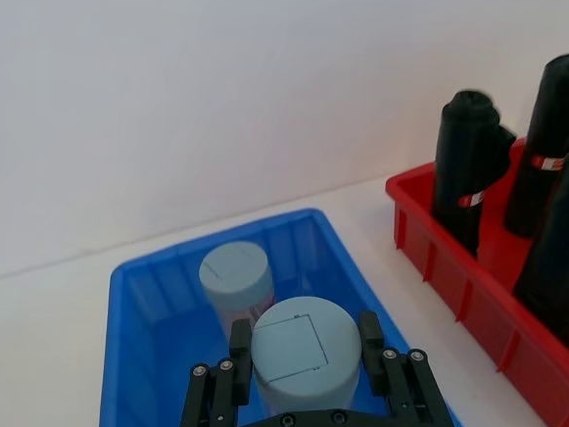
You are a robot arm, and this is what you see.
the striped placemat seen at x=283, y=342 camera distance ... not found
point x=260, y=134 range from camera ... 15.9 inches
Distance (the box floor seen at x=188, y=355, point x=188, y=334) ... 0.8 inches
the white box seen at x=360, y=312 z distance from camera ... not found
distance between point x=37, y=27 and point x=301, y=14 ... 8.5 inches
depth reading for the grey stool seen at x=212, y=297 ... not in this picture
